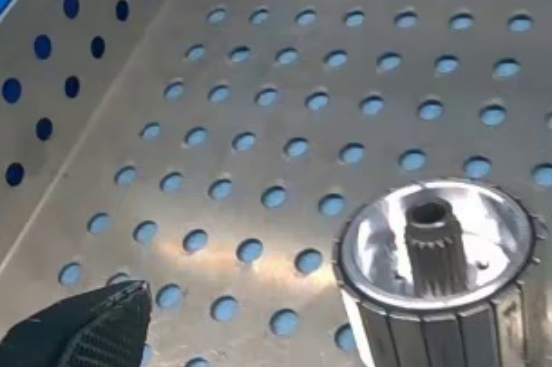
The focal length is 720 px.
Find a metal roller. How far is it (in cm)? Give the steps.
Location: (437, 263)
Opposite edges: (341, 288), (542, 288)
Apparent size = 542 - 341 = 201 px
Physical size ~ 3.6 cm
Distance = focal length * physical size / apparent size = 720 * 3.6 / 201 = 12.9 cm
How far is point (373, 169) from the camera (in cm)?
18.0
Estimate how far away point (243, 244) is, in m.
0.179
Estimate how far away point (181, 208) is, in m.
0.190
